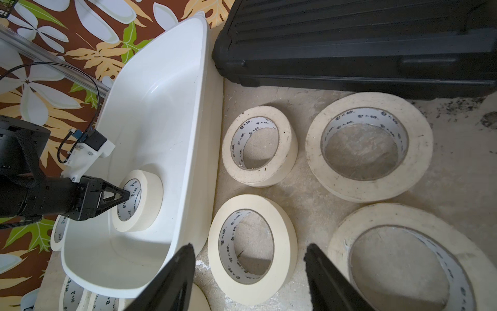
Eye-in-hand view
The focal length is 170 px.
Operator: Which direction, left or right as seen by the camera, moves the roll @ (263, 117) horizontally farther from the art tape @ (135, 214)?
a) left b) right
Robot: b
Operator: If the art tape were slid straight up to the top edge of the photo, would it still be in the left half?
a) no b) yes
Robot: b
Operator: Pulling a blind down over this picture from the top, which disappears first: the roll or the art tape?
a) the roll b) the art tape
Robot: a
Operator: Scanning the photo from top to bottom, do you reach the roll before the art tape?
a) no b) yes
Robot: b
